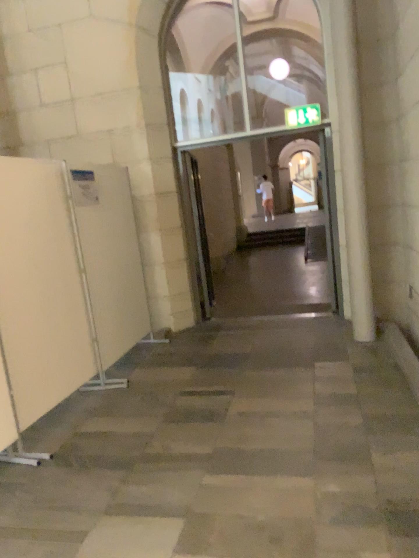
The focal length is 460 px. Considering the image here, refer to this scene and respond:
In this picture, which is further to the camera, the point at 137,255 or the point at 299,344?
the point at 137,255

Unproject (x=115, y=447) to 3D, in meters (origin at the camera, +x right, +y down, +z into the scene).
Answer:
(-0.60, 1.08, 2.92)

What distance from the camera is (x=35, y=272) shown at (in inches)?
128

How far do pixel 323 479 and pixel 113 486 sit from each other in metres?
1.13

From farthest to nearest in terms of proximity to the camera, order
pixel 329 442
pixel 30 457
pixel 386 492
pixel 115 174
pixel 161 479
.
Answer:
pixel 115 174 → pixel 30 457 → pixel 329 442 → pixel 161 479 → pixel 386 492

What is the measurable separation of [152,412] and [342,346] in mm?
1922

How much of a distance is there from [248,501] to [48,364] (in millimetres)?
1799

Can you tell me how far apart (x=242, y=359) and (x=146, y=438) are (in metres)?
1.46

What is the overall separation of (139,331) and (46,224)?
6.03ft

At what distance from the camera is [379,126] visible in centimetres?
455

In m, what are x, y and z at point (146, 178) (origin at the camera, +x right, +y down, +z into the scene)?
(-0.70, -1.08, 5.00)

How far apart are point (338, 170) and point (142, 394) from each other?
2.65 metres

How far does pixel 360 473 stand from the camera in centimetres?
238

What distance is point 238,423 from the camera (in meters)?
3.06

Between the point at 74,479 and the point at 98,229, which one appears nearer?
the point at 74,479

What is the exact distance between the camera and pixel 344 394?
10.8 ft

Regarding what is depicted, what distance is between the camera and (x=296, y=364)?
3.98 metres

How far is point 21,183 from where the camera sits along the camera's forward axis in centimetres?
320

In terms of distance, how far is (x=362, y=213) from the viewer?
426 cm

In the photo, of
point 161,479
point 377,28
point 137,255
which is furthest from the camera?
point 137,255

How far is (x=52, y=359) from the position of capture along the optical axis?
338 centimetres

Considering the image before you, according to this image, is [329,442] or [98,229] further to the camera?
[98,229]

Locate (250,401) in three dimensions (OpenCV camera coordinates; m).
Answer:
(0.30, 0.91, 3.37)
